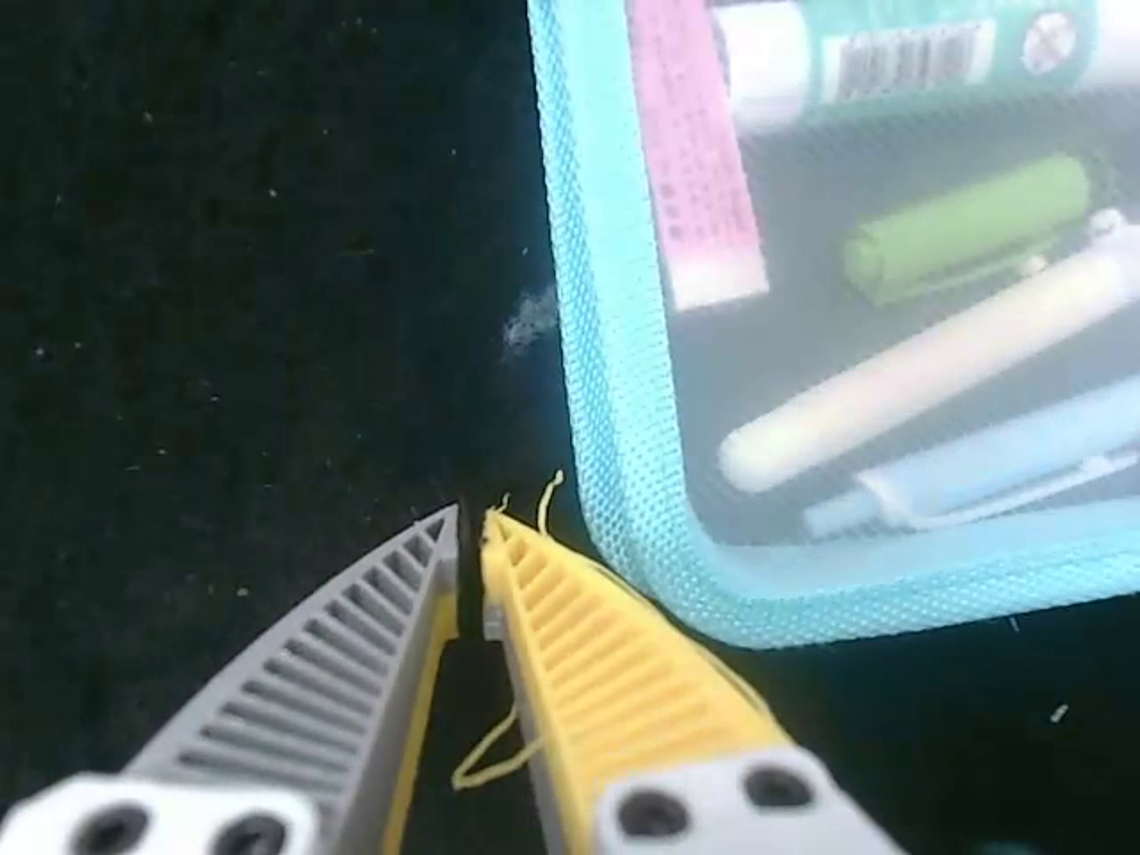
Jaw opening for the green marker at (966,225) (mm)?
16 mm

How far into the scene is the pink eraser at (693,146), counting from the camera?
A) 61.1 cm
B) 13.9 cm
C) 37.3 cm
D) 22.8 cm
B

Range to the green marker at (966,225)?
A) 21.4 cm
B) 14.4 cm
B

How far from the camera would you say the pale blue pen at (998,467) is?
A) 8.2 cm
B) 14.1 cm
B

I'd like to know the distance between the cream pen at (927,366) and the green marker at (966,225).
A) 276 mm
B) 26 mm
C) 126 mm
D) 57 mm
B

